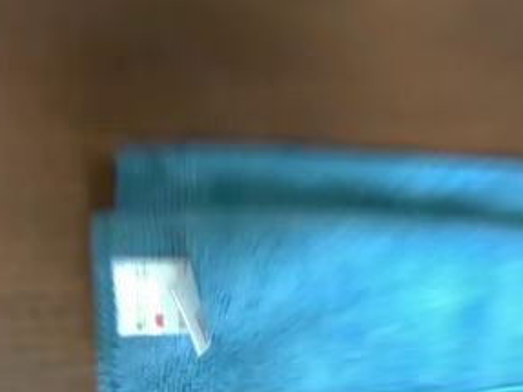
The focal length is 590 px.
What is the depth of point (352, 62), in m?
0.232
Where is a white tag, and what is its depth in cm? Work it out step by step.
Pixel: (159, 301)
Endpoints: (117, 309), (201, 304)
Apparent size = √((201 - 117)² + (309 - 304)²) = 84 px
Physical size ≈ 2.8 cm
Distance from the camera = focal length × physical size / apparent size = 590 × 2.8 / 84 = 19.7 cm
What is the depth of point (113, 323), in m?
0.198
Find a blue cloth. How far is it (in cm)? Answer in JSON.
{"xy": [498, 314], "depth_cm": 25.5}
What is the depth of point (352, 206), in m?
0.230
